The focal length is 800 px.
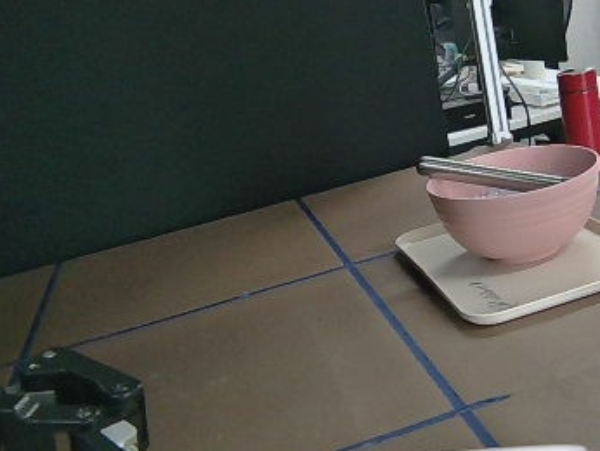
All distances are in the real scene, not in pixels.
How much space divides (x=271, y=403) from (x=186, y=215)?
26.95 inches

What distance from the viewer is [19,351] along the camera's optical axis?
3.315ft

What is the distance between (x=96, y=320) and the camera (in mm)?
1047

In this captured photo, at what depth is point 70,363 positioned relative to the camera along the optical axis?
0.31m

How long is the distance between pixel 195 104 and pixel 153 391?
62.8 centimetres

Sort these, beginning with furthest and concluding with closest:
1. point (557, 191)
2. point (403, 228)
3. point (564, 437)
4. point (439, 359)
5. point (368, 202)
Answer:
point (368, 202) → point (403, 228) → point (557, 191) → point (439, 359) → point (564, 437)

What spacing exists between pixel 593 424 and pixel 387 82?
90.5cm

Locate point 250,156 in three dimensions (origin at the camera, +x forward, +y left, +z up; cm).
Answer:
(136.4, 8.1, 11.5)

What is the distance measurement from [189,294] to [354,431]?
455 millimetres

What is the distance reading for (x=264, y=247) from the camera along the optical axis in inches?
46.38

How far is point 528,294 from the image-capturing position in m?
0.80

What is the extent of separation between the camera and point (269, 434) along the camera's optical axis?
2.214 feet

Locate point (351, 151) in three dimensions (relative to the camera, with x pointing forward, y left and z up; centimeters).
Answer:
(139.4, -8.9, 12.8)

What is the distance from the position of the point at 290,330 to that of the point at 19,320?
0.44 meters

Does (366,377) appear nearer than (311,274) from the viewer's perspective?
Yes

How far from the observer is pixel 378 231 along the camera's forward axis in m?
1.12

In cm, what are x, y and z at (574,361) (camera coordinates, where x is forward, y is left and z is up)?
(65.5, -23.1, -11.5)

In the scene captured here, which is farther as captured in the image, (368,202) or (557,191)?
(368,202)

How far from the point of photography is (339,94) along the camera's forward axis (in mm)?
1367

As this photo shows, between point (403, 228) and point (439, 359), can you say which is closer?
point (439, 359)

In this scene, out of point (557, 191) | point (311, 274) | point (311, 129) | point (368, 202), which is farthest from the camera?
point (311, 129)

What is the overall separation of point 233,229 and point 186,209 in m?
0.10

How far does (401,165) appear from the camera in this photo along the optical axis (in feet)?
4.65
